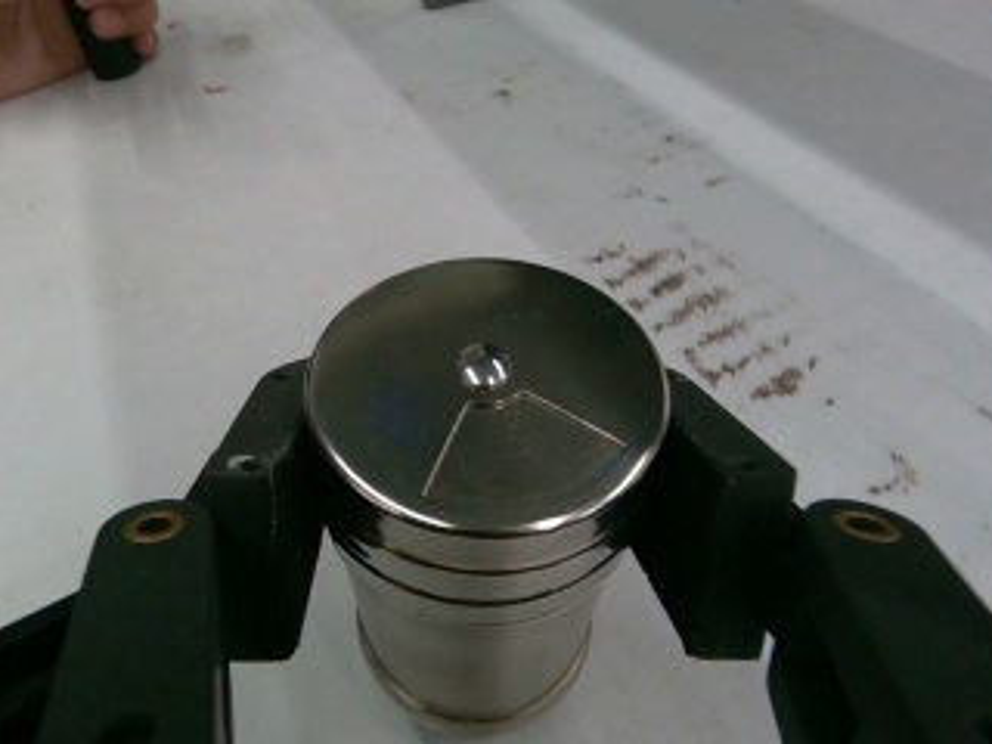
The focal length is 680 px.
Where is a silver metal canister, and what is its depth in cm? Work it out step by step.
Location: (485, 376)
Edges: (314, 434), (618, 541)
Span in the image = sqrt((618 - 314)^2 + (541 - 434)^2) = 322 px
Real span ≈ 3.6 cm
Distance from the camera = focal length * real span / span in the image = 680 * 3.6 / 322 = 7.6 cm
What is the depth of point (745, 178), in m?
0.241
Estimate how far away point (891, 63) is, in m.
0.290
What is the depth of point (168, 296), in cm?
22.1
